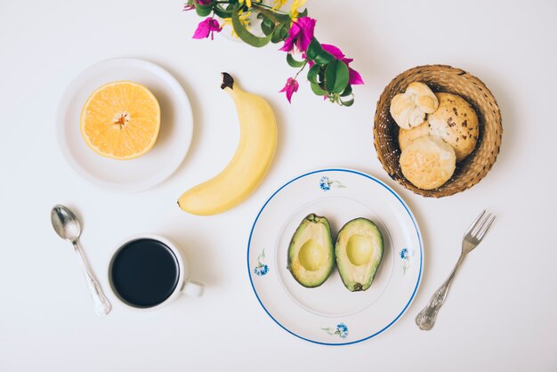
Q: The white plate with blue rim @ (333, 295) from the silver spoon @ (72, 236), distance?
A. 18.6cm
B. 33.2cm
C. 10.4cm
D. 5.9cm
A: B. 33.2cm
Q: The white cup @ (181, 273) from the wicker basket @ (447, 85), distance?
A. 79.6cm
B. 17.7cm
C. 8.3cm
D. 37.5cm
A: D. 37.5cm
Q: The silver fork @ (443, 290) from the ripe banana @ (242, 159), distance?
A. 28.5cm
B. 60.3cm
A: A. 28.5cm
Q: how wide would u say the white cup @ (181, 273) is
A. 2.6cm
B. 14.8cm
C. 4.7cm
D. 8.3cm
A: D. 8.3cm
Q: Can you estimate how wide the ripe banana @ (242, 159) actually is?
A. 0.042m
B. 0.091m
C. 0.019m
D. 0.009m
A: A. 0.042m
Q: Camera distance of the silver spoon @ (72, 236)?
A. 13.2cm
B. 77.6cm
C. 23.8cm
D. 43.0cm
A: B. 77.6cm
